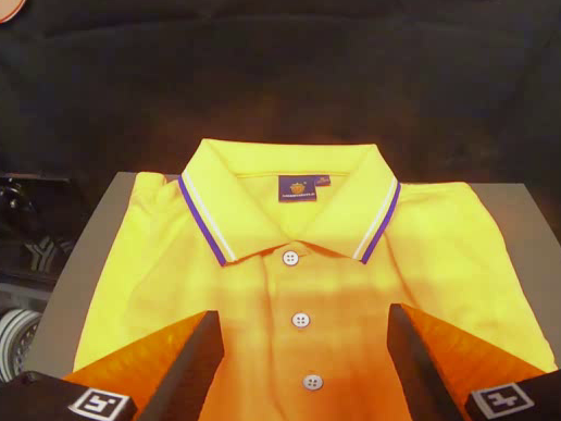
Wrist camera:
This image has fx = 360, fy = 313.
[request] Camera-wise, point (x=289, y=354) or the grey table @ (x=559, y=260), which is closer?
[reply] Point (x=289, y=354) is closer.
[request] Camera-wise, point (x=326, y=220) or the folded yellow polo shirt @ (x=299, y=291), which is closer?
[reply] The folded yellow polo shirt @ (x=299, y=291) is closer.
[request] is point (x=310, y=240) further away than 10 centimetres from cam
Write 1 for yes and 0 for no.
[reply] 1
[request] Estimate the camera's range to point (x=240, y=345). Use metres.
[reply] Close to 0.174 metres.
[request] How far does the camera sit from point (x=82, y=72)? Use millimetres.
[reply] About 580 millimetres.
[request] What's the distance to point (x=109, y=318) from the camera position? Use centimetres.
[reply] It's 18.6 centimetres away.
